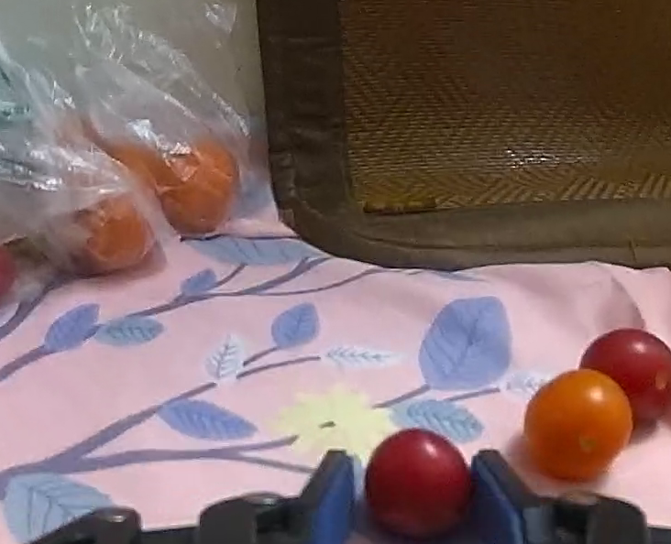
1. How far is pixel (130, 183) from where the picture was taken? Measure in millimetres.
255 mm.
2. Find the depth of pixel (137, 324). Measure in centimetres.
23.3 cm.
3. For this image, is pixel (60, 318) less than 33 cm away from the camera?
Yes.
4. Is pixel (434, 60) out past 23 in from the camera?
No.
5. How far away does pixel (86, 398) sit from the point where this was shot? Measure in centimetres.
19.7 cm.
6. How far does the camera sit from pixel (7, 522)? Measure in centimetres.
15.4 cm.
